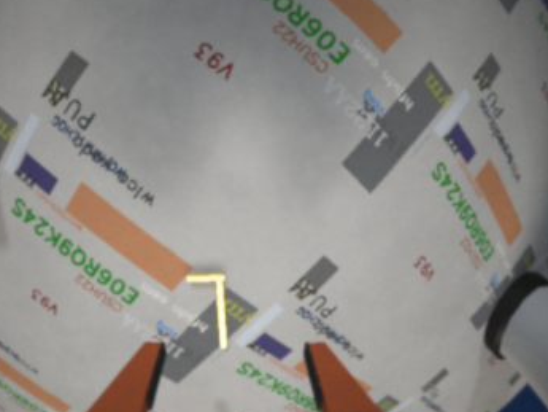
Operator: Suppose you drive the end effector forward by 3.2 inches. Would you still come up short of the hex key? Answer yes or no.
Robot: no
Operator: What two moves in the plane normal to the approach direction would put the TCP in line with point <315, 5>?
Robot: 1.7 inches to the right, 6.1 inches up
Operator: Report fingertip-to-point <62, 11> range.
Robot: 7.7 inches
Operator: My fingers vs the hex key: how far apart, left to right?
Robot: 0.4 inches to the left
